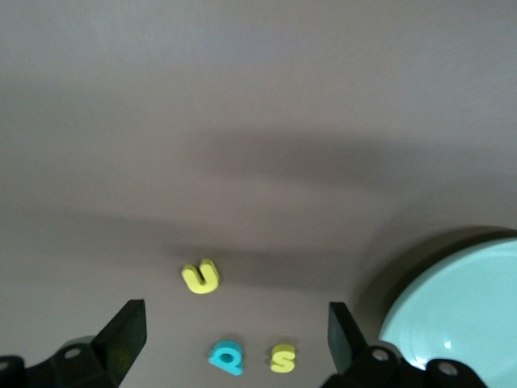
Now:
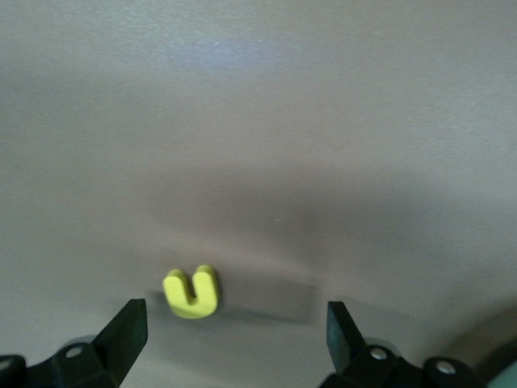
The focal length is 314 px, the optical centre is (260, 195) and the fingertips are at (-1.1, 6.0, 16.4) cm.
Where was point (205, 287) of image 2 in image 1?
[209, 272]
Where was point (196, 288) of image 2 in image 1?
[203, 274]
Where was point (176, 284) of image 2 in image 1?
[189, 274]
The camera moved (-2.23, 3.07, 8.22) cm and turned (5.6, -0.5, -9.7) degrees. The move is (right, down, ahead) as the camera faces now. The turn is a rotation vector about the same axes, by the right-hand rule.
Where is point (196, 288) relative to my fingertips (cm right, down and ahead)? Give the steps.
Match in image 1: (203, 274)
Lens distortion: small
Corrected for the turn = (203, 274) rotated by (-5.6, 0.5, 9.7) degrees = (189, 296)
Disparity in y = 296 - 288 = 8 px, too small to triangulate
Estimated depth ≈ 15.0 cm
Right of the camera = (x - centre x) × depth / focal length = (196 - 260) × 15.0 / 314 = -3.1 cm
Down from the camera = (y - centre y) × depth / focal length = (288 - 195) × 15.0 / 314 = 4.4 cm
From the fingertips = (right, down, depth) - fingertips = (-3.1, 4.4, 15.0) - (-1.1, 6.0, 16.4) = (-2.0, -1.6, -1.4) cm
If I closed now, would that point be between the fingertips? maybe
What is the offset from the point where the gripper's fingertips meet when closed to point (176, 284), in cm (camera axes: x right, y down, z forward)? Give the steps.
Match in image 1: (189, 274)
Lens distortion: small
Corrected for the turn = (189, 274) rotated by (-5.6, 0.5, 9.7) degrees = (175, 294)
Disparity in y = 294 - 284 = 10 px
Pixels from centre = 294 - 195 = 99 px
Depth = (focal length × move down - pixels from centre × move ahead) / disparity = (314 × 3.07 - 99 × 8.22) / 10 = (963.98 - 813.78) / 10 = 150.2 / 10 = 15.0 cm
Right of the camera = (x - centre x) × depth / focal length = (176 - 260) × 15.0 / 314 = -4.0 cm
Down from the camera = (y - centre y) × depth / focal length = (284 - 195) × 15.0 / 314 = 4.3 cm
From the fingertips = (right, down, depth) - fingertips = (-4.0, 4.3, 15.0) - (-1.1, 6.0, 16.4) = (-2.9, -1.7, -1.4) cm
If I closed now, would that point be between the fingertips? no
